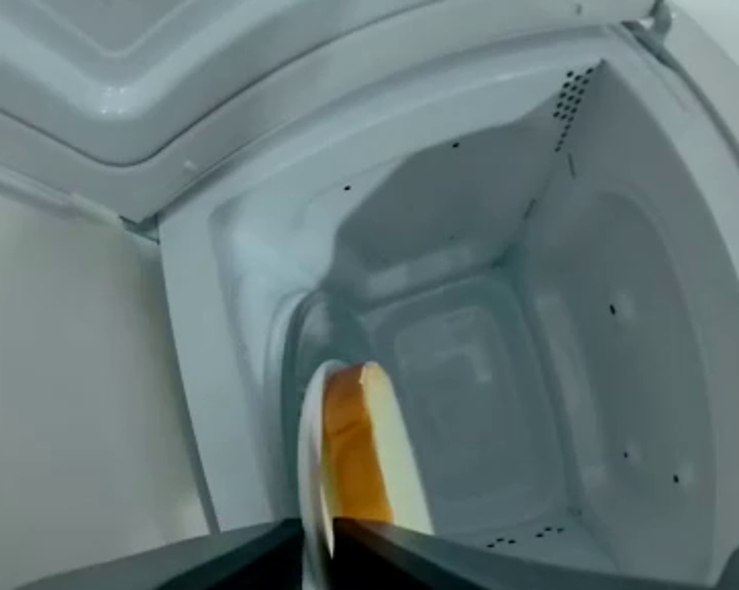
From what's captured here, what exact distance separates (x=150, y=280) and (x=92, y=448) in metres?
0.080

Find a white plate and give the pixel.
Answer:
(313, 468)

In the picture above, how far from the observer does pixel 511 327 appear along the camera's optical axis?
34.2cm

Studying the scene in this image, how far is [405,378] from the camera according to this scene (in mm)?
351

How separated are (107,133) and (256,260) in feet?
0.272

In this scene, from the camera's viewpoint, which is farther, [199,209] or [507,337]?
[507,337]

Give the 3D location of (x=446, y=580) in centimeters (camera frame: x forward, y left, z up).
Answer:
(5.0, -2.0, -6.2)

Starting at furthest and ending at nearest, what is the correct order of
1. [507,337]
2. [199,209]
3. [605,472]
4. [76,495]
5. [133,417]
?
[507,337]
[605,472]
[199,209]
[133,417]
[76,495]

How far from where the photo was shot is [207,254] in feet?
0.380

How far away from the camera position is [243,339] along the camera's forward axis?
0.371ft

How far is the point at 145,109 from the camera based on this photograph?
0.079 meters

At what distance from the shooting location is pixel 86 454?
6.9 cm

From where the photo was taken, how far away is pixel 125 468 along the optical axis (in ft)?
0.261

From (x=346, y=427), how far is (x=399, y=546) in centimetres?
5.8

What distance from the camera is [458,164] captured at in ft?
0.600

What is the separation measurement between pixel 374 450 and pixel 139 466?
0.319ft

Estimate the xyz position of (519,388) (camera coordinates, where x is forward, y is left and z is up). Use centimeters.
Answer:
(32.3, -17.1, -9.8)

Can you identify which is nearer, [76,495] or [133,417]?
[76,495]
